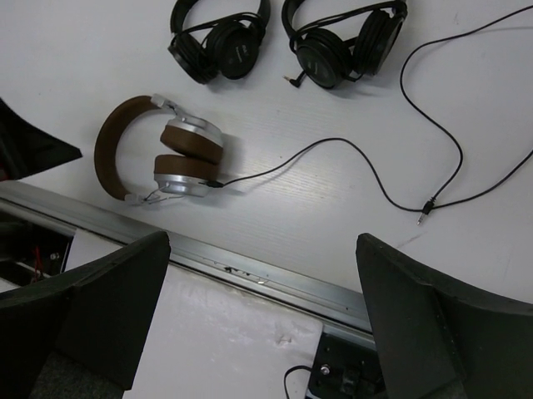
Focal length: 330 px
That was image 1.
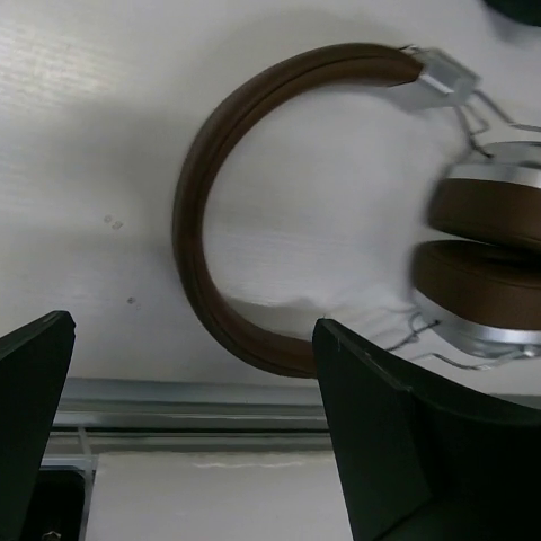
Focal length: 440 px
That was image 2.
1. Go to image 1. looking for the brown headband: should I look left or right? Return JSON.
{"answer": "left"}
